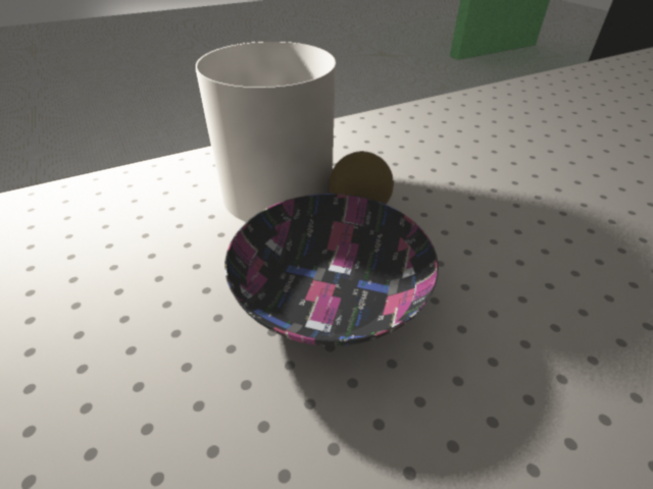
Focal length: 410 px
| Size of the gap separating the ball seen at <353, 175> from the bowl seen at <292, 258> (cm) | 1.2 cm |
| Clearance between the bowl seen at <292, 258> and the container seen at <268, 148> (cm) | 2.0 cm |
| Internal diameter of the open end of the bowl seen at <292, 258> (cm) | 16.4 cm |
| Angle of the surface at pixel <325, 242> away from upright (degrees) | 54° |
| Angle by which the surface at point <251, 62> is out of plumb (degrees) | 0° |
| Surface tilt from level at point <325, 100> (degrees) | 89° |
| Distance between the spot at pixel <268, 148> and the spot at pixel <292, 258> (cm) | 10.1 cm |
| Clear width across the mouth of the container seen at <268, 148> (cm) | 12.5 cm |
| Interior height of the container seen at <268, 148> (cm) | 13.6 cm |
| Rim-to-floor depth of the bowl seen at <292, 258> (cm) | 3.9 cm |
